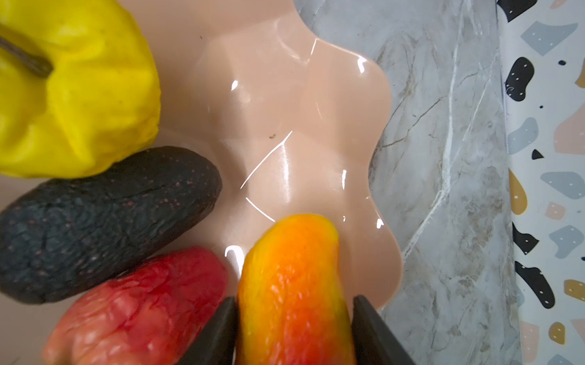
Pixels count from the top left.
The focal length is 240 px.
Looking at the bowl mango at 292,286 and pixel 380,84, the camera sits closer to the bowl mango at 292,286.
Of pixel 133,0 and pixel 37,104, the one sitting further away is pixel 133,0.
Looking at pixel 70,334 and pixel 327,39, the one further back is pixel 327,39.
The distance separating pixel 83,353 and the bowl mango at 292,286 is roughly 7.9 centimeters.
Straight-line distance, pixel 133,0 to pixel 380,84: 12.4 centimeters.
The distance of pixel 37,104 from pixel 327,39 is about 17.9 centimeters.
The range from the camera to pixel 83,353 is 8.8 centimeters.
